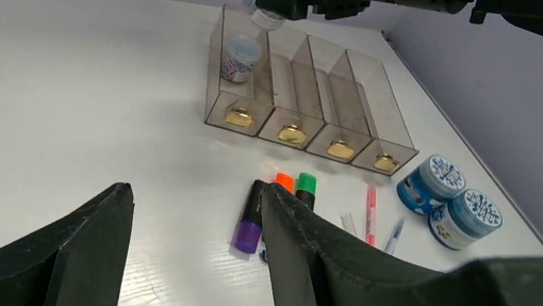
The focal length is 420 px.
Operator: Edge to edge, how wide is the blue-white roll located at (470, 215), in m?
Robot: 0.061
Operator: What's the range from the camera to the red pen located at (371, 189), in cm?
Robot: 61.6
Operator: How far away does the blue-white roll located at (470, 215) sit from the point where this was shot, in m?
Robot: 0.555
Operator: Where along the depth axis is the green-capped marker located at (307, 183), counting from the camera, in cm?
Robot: 55.1
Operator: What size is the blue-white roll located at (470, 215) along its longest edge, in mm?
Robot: 89
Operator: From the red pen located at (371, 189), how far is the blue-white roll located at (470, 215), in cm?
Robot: 13.0
